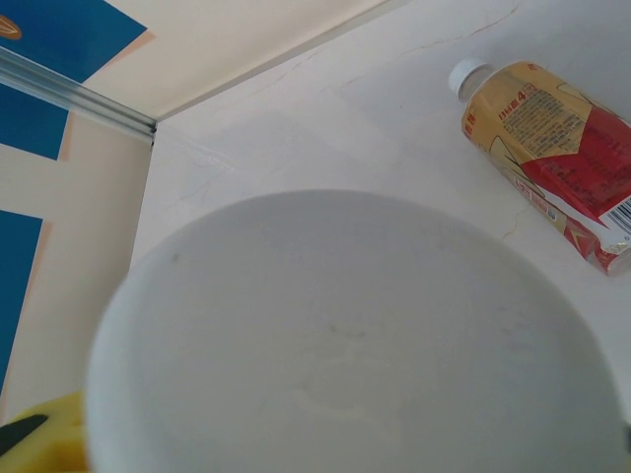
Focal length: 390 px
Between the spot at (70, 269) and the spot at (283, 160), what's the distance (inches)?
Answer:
18.5 in
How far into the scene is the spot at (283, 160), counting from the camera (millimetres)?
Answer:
478 mm
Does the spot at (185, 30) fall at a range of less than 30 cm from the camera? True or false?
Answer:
false
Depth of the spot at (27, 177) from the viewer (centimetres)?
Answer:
64.4 cm
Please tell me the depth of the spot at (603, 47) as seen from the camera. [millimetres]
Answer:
274 mm
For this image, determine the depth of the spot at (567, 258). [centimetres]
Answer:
26.2 cm
